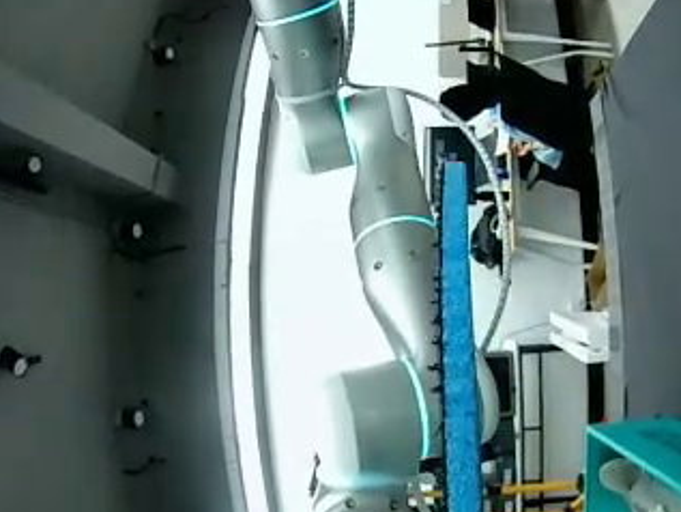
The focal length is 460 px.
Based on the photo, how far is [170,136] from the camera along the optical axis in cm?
344.1

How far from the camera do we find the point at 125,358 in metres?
2.95

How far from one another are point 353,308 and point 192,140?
1.85 meters

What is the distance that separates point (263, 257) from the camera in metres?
3.44

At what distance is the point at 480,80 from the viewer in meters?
1.91

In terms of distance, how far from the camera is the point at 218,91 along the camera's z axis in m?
3.48

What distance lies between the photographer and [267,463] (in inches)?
126.04

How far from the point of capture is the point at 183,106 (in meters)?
3.48

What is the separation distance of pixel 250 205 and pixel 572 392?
102.86 inches

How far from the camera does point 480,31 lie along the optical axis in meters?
3.15

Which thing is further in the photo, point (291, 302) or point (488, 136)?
point (291, 302)

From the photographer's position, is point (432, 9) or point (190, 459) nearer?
point (190, 459)

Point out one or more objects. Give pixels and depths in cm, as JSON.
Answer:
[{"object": "insole", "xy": [460, 439], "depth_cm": 7.7}]

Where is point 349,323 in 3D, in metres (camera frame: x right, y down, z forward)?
(0.060, 0.475, 3.199)

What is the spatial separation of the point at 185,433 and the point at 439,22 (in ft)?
12.06

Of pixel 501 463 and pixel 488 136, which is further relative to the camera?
pixel 488 136

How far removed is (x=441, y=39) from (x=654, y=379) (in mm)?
3409

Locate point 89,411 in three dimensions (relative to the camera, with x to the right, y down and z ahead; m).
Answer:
(-1.662, 0.827, 2.461)
